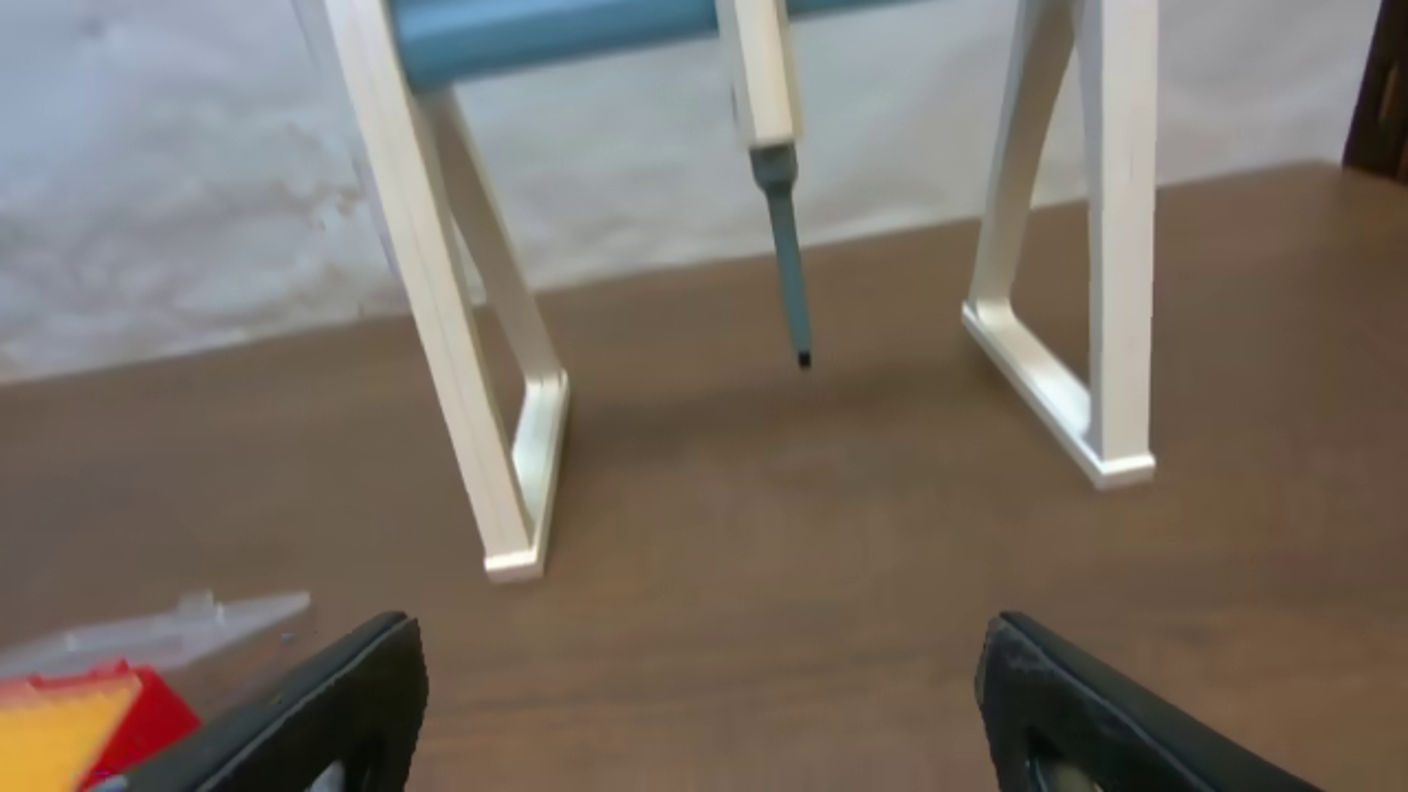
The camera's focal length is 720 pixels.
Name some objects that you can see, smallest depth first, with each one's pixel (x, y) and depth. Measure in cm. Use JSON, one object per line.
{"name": "red and yellow block", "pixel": [82, 731], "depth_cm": 23.1}
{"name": "white wooden stand", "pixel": [423, 159], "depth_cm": 27.6}
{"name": "white wooden stand", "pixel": [1105, 427], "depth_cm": 32.0}

